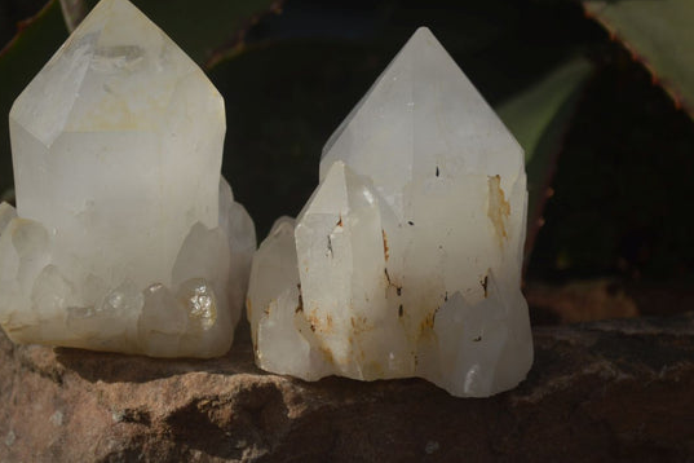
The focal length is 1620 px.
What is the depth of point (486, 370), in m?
0.326
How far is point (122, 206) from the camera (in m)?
0.332
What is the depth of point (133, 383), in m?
0.337
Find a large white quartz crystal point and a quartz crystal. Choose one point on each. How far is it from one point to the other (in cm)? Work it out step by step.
Large white quartz crystal point: at (405, 242), depth: about 32.3 cm
Quartz crystal: at (118, 201), depth: about 33.2 cm
Gap in the image plane: about 5.9 cm
Depth gap = 33.2 - 32.3 = 0.9 cm
Distance = sqrt(gap in the image plane^2 + depth gap^2) = sqrt(5.9^2 + 0.9^2) = 6.0 cm
